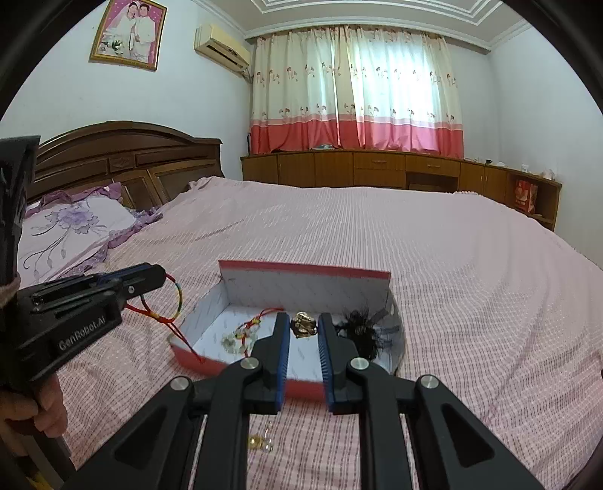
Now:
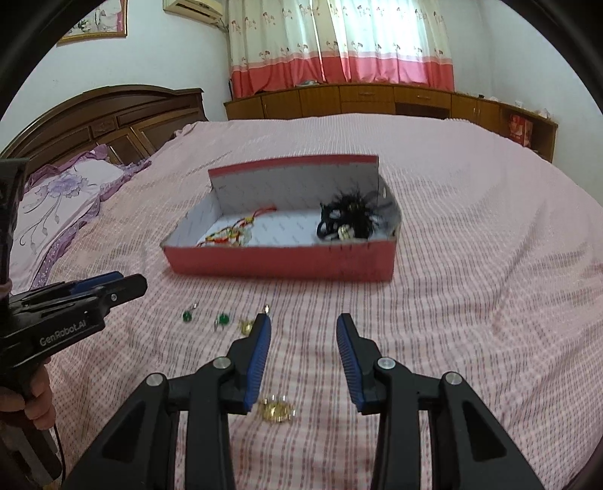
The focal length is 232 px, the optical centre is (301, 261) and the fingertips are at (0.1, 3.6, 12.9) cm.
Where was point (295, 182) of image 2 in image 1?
[304, 287]
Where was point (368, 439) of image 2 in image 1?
out of view
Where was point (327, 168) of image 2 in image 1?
[338, 279]
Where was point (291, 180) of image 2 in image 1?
[301, 285]
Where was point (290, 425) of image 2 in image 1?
out of view
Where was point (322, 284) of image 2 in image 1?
[323, 407]
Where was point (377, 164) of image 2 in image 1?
[389, 280]
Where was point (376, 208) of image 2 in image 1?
[382, 329]
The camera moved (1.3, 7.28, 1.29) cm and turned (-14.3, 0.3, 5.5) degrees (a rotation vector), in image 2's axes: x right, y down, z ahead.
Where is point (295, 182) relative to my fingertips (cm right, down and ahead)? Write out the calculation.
Match in image 1: (304, 287)
Lens distortion: too large to triangulate
Estimated depth ~ 33.8 cm
Right of the camera ~ -1.0 cm
Down from the camera ~ -12.1 cm
From the fingertips = (right, down, depth) - fingertips = (-1.0, -12.1, 33.8) - (0.1, 3.6, 12.9) = (-1.1, -15.7, 20.9) cm
Between the fingers? no
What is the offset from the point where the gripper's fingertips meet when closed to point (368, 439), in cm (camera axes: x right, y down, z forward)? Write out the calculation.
Match in image 1: out of view, so can't triangulate
Estimated depth ~ 10.9 cm
Right of the camera ~ 4.2 cm
Down from the camera ~ 11.2 cm
From the fingertips = (right, down, depth) - fingertips = (4.2, 11.2, 10.9) - (0.1, 3.6, 12.9) = (4.1, 7.6, -2.0) cm
Between the fingers? no
